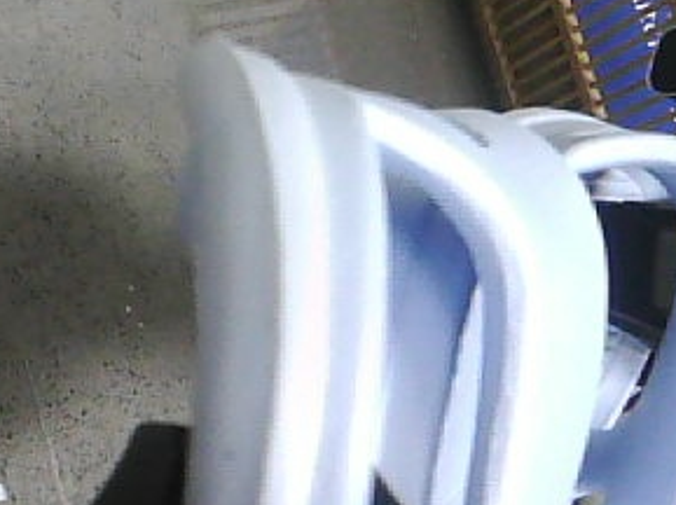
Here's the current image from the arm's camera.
What's the range from the camera to pixel (181, 256)?
(a) 119.3 centimetres
(b) 58.0 centimetres
(b)
How distant is pixel (651, 298) from pixel (99, 482)?
(a) 12.6 centimetres
(b) 48.1 centimetres
(c) 24.6 centimetres
(d) 6.4 centimetres
(c)
How far does pixel (99, 482) lie from the point of view of this shot?
(a) 45.2 centimetres
(b) 22.4 centimetres
(c) 91.1 centimetres
(a)
Say the depth of pixel (90, 213).
(a) 76.9 centimetres
(b) 51.0 centimetres
(c) 116.1 centimetres
(d) 33.8 centimetres
(b)
Tell me the distance between the camera and pixel (606, 405).
(a) 31.5 centimetres
(b) 68.8 centimetres
(c) 150.2 centimetres
(a)
Which of these two is further from the camera: pixel (305, 3), pixel (651, 298)?
(a) pixel (305, 3)
(b) pixel (651, 298)
(a)
